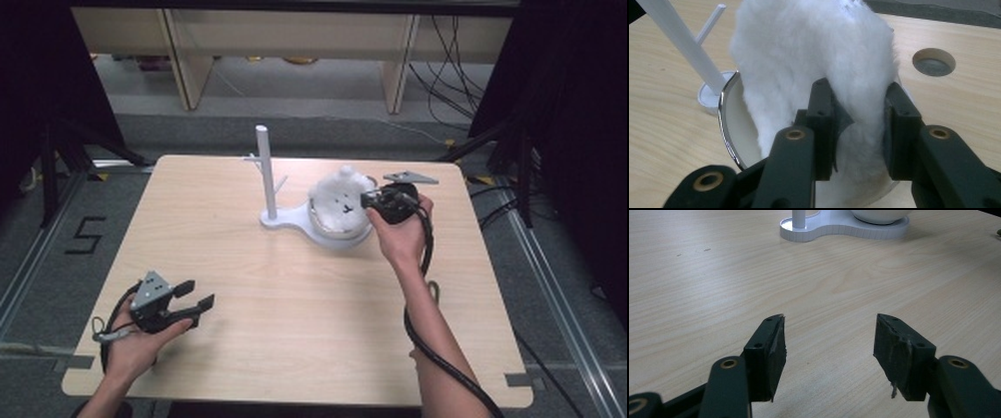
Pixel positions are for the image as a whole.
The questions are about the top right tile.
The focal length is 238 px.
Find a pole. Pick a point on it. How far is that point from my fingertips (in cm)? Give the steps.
Where the fingertips would meet: at (850, 94), depth ~ 11.2 cm
Pole: at (666, 20), depth ~ 20.7 cm
Forward = object depth - fingertip depth = 20.7 - 11.2 = 9.5 cm
Right of the fingertips ~ -15.4 cm
Down from the fingertips ~ -6.0 cm
Straight-line distance = sqrt(forward**2 + right**2 + down**2) = sqrt(9.5**2 + (-15.4)**2 + (-6.0)**2) = 19.1 cm
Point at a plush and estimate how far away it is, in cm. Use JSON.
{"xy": [813, 32], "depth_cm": 9.1}
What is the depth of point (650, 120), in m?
0.290
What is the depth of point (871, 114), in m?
0.084
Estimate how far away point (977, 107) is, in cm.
24.1
